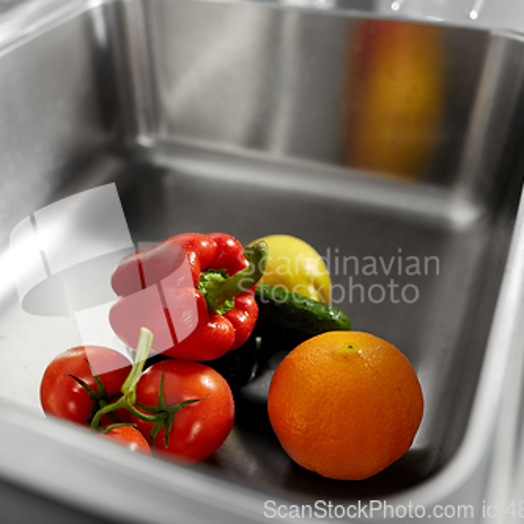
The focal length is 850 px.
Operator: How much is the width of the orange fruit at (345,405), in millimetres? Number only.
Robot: 78
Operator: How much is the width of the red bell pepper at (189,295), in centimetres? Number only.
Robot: 8.7
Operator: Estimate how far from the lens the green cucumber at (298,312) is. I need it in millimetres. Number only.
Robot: 521
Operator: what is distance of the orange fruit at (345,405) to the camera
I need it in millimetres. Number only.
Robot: 420
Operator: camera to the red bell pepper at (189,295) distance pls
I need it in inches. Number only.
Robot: 18.5
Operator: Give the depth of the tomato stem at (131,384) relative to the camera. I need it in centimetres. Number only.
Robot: 42.1
